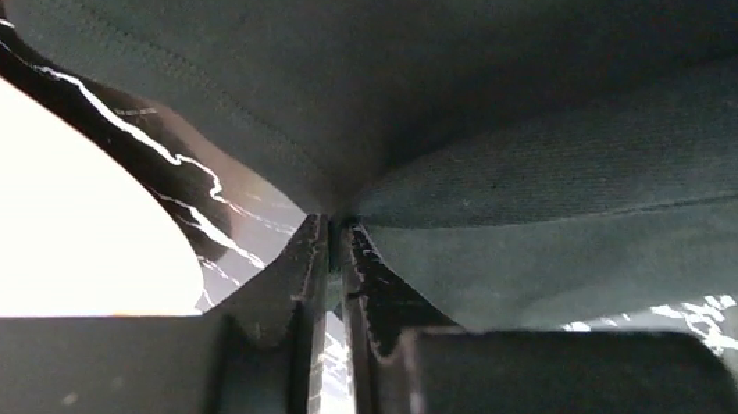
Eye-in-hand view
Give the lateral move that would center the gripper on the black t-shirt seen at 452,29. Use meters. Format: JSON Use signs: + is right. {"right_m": 0.028}
